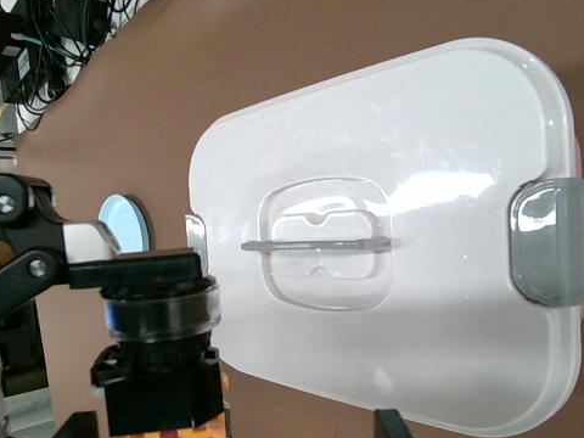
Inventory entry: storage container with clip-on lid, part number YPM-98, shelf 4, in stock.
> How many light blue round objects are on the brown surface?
There is one light blue round object.
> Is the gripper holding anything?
No, the gripper doesn't appear to be holding anything.
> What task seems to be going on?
The robot may be about to handle or open the white lidded container, but the photo doesn't make the task certain.
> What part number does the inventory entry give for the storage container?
The part number is YPM-98.
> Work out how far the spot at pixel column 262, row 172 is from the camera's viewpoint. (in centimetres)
39.5cm
